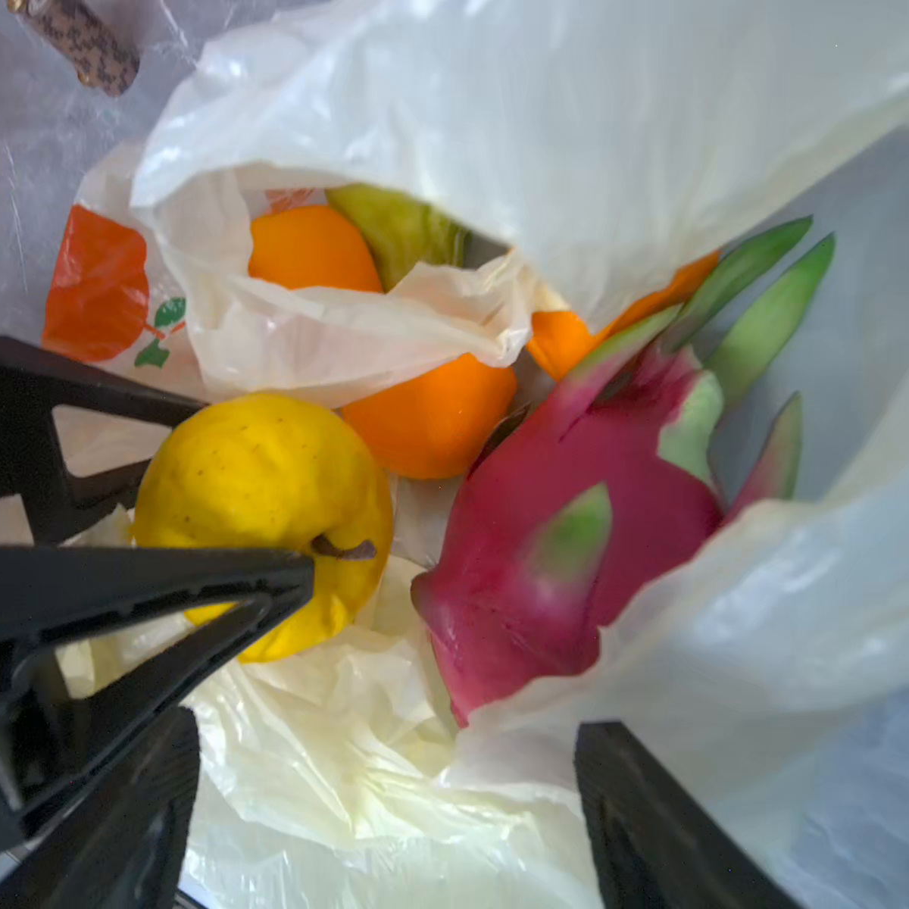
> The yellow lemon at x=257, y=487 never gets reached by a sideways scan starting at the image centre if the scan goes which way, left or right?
right
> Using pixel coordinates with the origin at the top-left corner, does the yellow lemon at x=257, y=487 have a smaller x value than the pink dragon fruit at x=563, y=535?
yes
